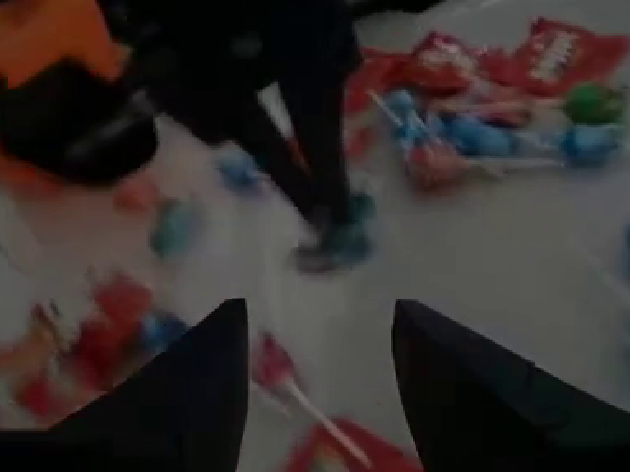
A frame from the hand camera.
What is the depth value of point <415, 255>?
~293 mm
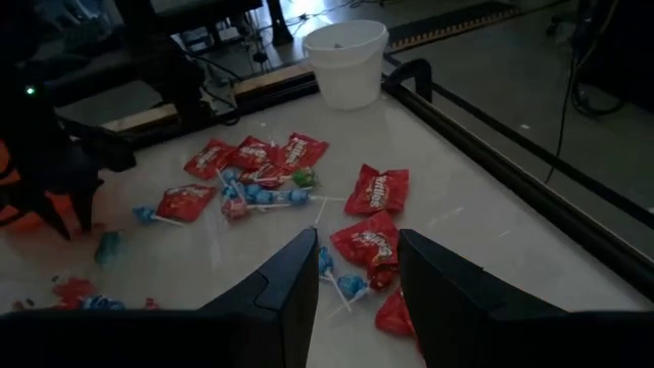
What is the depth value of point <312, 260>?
~86 mm
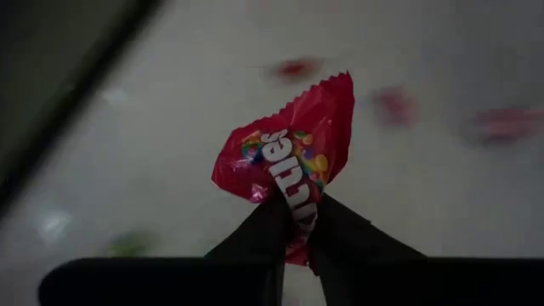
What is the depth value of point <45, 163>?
~328 mm
